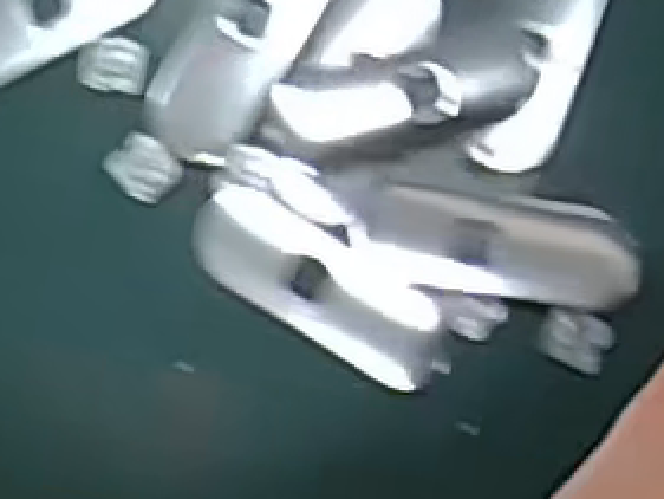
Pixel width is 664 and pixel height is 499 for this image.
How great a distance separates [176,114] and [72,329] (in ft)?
0.149

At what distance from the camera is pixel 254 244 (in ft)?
0.921

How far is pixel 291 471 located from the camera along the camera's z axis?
0.279 meters

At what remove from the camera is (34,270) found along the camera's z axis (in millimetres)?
286

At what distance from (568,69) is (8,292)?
0.373 ft

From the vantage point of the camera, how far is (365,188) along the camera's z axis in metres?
0.280

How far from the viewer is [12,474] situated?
284mm

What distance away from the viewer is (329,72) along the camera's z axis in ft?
0.923

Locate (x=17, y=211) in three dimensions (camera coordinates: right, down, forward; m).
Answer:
(-0.060, -0.007, 0.287)

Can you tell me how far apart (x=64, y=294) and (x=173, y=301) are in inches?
0.84

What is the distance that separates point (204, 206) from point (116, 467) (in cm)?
5.1

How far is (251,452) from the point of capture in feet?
0.916

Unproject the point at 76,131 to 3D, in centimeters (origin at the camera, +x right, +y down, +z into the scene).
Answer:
(-4.9, -2.3, 28.6)

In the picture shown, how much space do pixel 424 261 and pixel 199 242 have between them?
0.138 feet

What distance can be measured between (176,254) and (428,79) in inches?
2.27

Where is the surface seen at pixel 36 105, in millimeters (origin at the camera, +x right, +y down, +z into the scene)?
(-57, -28, 287)

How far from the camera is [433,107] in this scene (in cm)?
27.9

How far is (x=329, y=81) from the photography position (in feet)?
0.924
